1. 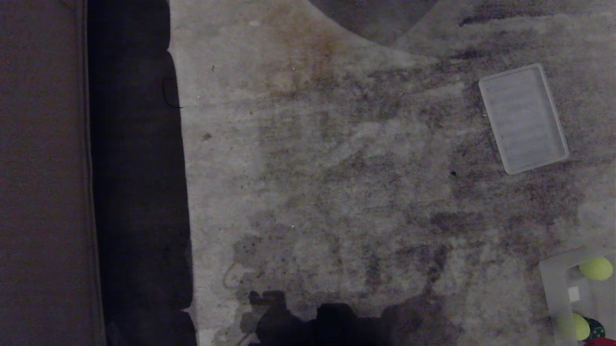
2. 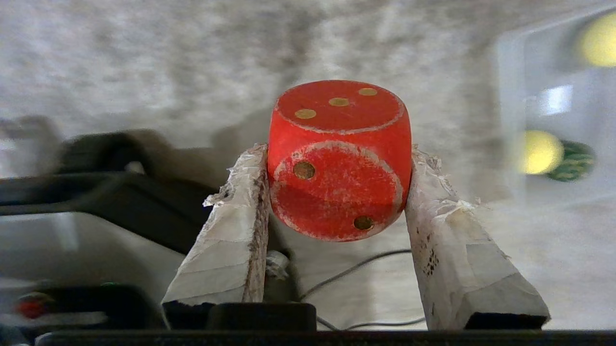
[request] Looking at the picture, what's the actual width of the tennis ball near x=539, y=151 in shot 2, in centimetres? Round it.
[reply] About 6 centimetres.
